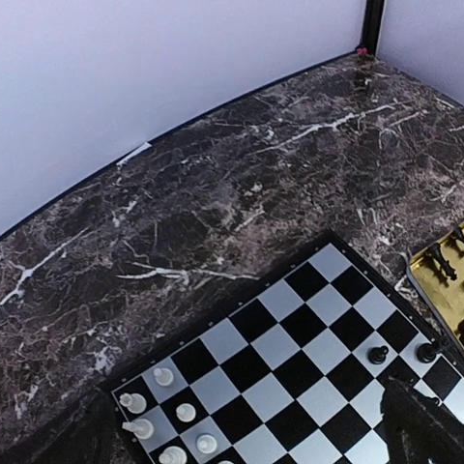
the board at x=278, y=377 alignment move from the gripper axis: Right 2.8 centimeters; down 12.9 centimeters
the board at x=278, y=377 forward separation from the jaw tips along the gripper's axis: 12.5 centimeters
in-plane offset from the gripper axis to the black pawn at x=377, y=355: Right 11.5 centimeters; down 11.4 centimeters
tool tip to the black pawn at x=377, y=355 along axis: 13.0 centimeters
